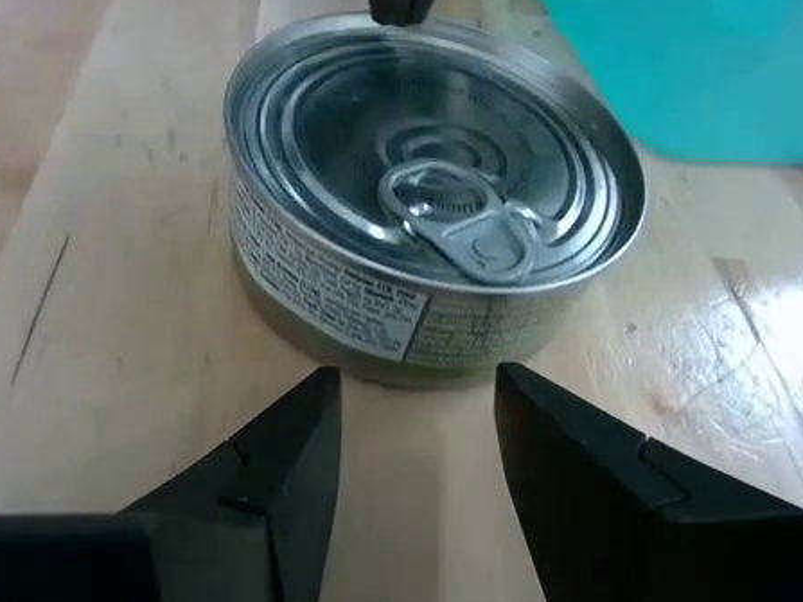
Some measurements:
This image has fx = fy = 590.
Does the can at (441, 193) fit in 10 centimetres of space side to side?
Yes.
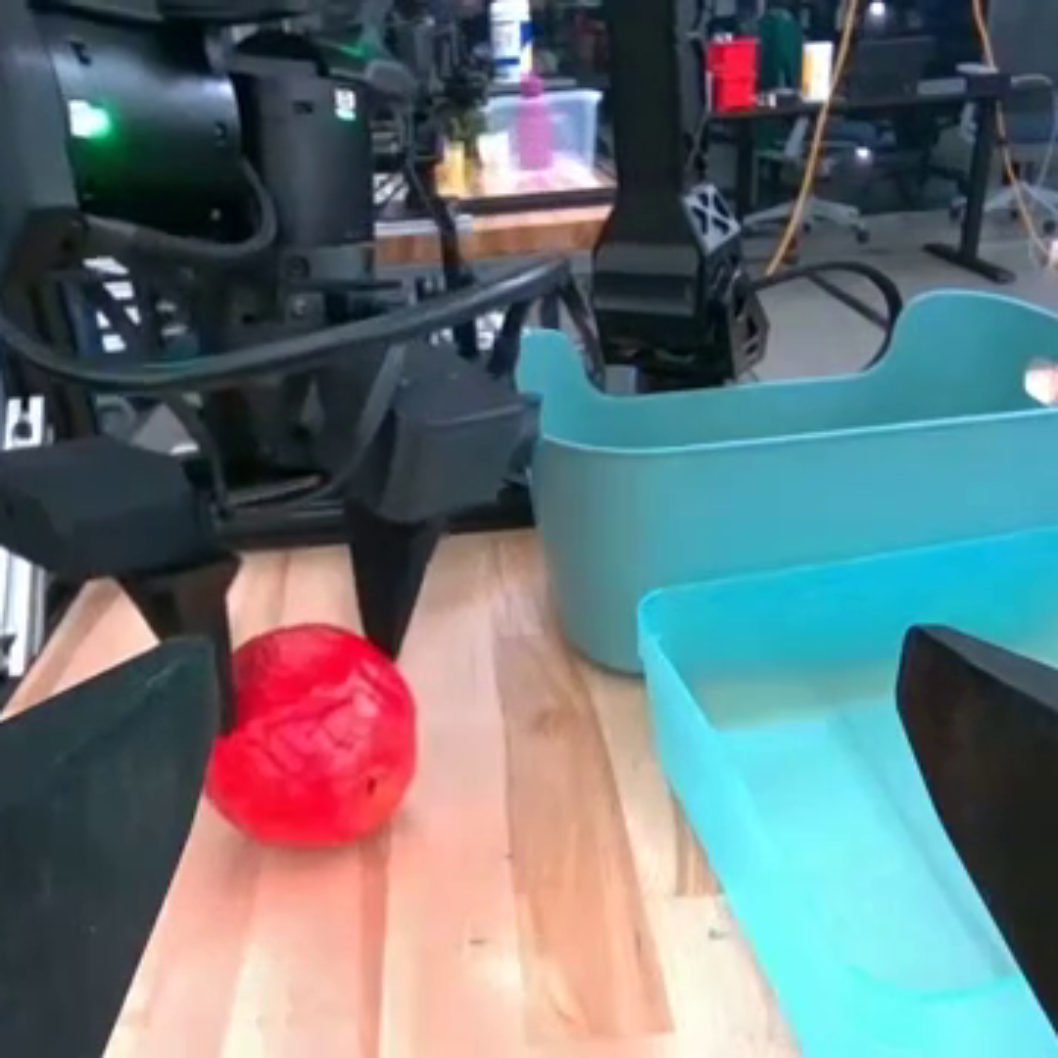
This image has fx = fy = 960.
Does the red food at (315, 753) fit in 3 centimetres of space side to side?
No.
